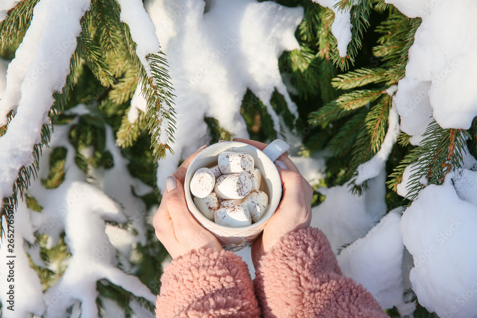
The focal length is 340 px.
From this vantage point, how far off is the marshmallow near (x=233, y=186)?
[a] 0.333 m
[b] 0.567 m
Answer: a
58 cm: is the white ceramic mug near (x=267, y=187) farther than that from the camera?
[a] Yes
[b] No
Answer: b
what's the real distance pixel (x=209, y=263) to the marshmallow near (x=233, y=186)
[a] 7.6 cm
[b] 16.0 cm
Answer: a
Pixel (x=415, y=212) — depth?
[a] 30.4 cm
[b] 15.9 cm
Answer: a
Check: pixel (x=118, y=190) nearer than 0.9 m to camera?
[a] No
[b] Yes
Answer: b
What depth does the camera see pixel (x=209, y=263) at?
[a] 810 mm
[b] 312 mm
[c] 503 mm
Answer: b
